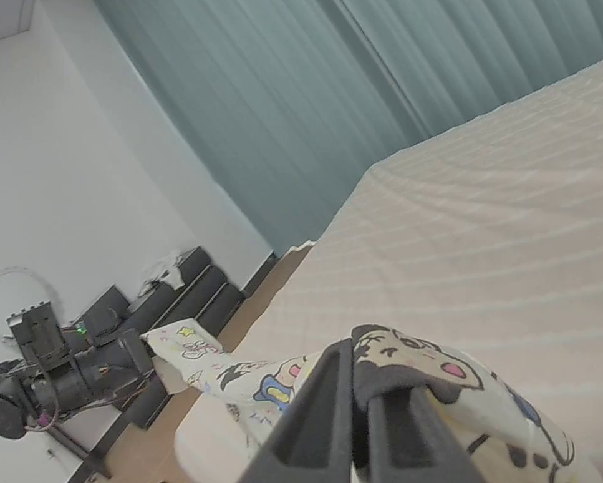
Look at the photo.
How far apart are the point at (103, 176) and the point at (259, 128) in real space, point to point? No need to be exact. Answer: 4 feet
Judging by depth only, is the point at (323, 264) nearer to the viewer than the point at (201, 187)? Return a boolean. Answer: True
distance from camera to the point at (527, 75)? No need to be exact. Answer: 4 feet
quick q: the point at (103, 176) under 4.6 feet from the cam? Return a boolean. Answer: False
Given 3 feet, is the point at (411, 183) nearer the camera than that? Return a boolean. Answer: False
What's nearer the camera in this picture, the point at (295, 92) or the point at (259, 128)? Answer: The point at (295, 92)
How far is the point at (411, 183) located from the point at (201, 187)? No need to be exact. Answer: 6 feet
